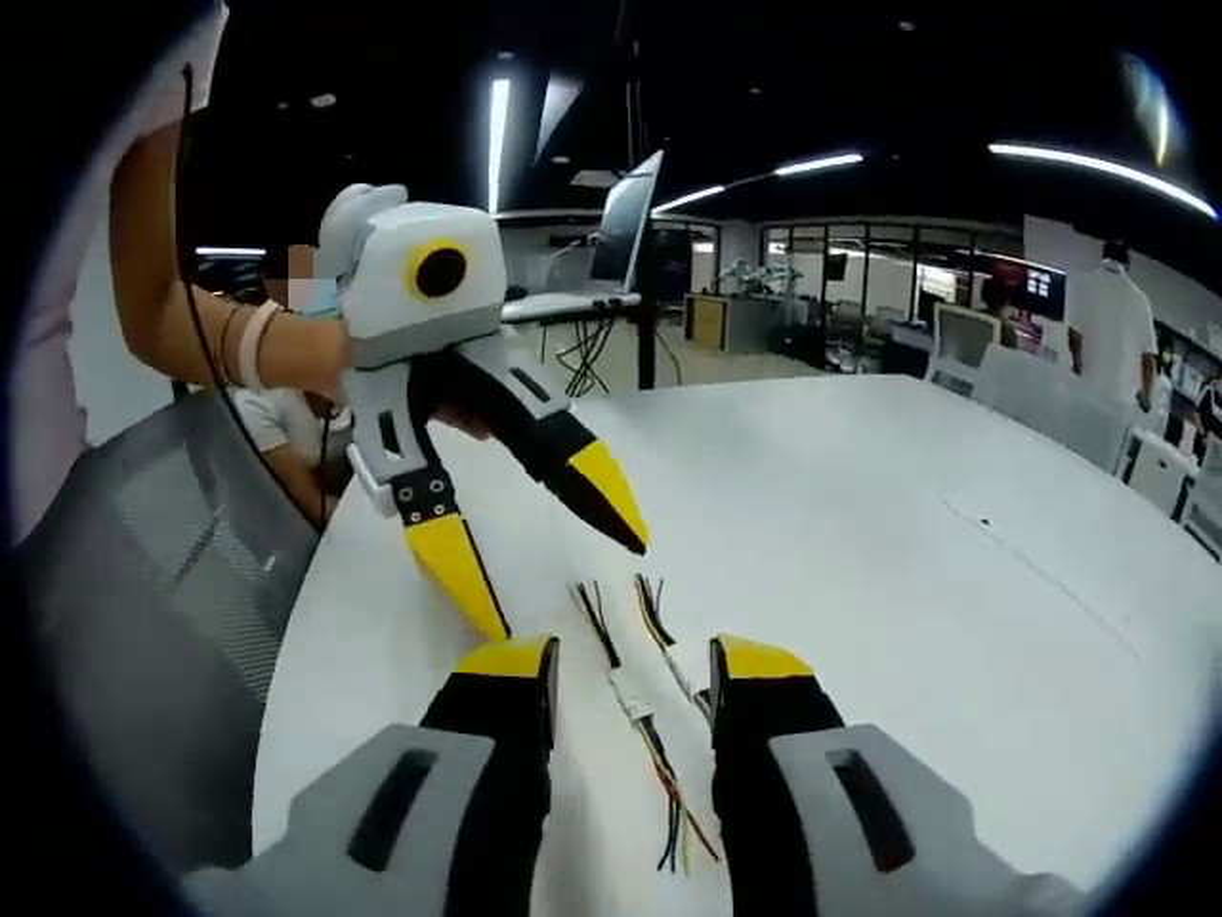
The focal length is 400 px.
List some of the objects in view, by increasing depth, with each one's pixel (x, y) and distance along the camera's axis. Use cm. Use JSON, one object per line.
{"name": "multicolored wire bundle", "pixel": [695, 690], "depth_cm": 17.7}
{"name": "computer monitor", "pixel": [629, 203], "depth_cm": 61.2}
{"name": "white desk", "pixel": [547, 304], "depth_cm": 61.6}
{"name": "white desk", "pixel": [904, 335], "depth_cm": 326.9}
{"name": "computer monitor", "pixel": [927, 304], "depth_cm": 334.0}
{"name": "computer monitor", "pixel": [837, 264], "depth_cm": 384.4}
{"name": "computer monitor", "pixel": [671, 249], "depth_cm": 532.1}

